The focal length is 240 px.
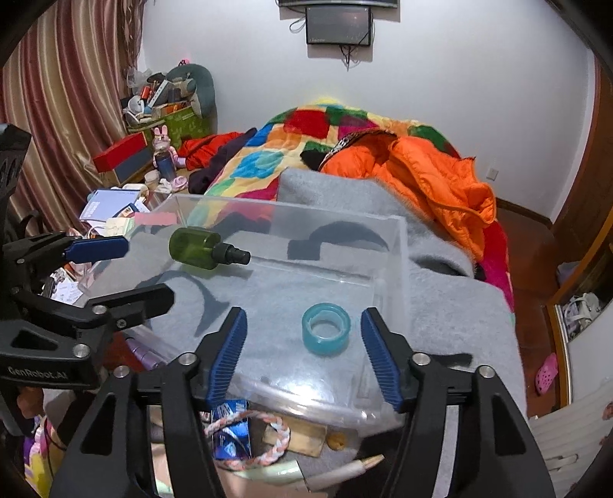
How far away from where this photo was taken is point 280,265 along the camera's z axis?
260 mm

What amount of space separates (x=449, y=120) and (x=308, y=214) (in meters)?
1.636

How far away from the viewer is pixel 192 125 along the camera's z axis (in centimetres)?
141.7

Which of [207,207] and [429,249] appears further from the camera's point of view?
[429,249]

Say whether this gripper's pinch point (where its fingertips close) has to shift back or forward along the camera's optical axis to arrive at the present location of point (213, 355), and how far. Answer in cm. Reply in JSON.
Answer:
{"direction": "back", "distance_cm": 5.3}

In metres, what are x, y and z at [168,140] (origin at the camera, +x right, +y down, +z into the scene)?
(-0.669, -0.576, 0.954)

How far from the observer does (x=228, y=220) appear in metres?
0.246

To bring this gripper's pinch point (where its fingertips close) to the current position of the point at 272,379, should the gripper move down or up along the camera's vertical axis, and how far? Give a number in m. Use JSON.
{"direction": "down", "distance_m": 0.061}

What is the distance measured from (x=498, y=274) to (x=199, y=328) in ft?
2.010

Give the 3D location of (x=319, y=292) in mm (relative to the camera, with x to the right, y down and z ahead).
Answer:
(17, 37, 230)

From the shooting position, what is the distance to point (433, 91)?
1082 mm

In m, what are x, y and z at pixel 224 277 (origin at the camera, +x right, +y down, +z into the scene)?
(-0.084, 0.025, 0.247)

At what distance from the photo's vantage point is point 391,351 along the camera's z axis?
0.260ft

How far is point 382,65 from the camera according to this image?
1.075 meters

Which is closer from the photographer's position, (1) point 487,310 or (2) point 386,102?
(1) point 487,310

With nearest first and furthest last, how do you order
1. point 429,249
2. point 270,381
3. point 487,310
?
point 270,381
point 487,310
point 429,249

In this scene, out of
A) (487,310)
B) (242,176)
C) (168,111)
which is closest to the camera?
(487,310)

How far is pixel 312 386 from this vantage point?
0.527 ft

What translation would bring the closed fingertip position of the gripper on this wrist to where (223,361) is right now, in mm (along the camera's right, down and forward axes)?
(-30, 3, -52)

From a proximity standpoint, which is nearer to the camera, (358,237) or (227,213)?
(358,237)

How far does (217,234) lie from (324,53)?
5.115 ft

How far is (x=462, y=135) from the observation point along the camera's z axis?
1215mm

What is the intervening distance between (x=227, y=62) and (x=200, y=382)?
6.373 ft

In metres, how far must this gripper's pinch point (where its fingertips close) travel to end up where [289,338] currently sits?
0.073

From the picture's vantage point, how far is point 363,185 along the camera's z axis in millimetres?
373

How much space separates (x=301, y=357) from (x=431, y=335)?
0.117m

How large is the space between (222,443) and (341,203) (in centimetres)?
32.4
